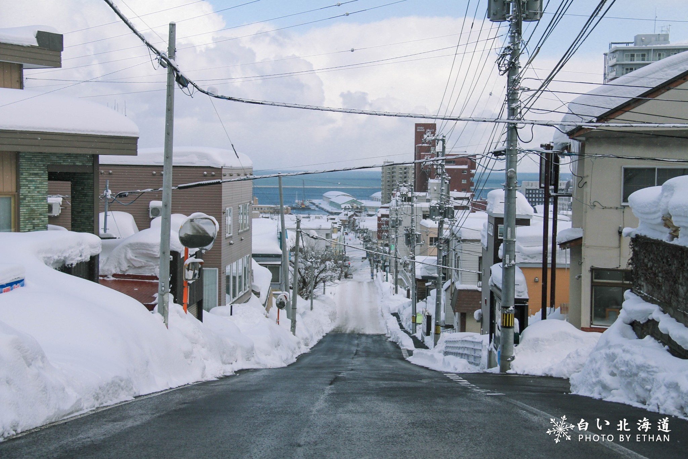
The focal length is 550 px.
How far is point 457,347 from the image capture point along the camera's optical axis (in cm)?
2214

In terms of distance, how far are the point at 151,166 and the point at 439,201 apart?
13.5 meters

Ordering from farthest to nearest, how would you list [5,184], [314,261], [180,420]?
1. [314,261]
2. [5,184]
3. [180,420]

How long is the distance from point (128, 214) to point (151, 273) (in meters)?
8.49

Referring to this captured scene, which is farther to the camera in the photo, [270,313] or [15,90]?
[270,313]

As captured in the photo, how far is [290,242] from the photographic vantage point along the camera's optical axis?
53219mm

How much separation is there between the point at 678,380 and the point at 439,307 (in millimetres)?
19679

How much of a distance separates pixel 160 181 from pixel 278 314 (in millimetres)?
8510

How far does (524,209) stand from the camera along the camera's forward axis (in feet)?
79.4

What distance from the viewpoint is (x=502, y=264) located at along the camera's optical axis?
46.7 feet

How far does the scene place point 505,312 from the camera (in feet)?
46.8

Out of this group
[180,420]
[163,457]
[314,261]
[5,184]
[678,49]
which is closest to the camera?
[163,457]

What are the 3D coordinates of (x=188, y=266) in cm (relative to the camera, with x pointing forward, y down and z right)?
(1299, 87, -365)

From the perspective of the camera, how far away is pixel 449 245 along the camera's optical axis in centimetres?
3309

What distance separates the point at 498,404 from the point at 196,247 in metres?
8.23

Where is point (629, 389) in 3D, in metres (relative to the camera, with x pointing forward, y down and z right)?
(7.98, 2.31, 4.12)

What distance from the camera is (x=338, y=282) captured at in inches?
3081

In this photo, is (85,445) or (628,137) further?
(628,137)

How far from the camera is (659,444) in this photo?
543 cm

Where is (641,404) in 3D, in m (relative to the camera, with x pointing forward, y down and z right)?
(7.47, 2.36, 4.03)

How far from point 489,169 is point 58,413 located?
13.1 metres

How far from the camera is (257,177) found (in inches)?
508

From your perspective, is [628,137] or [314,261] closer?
[628,137]
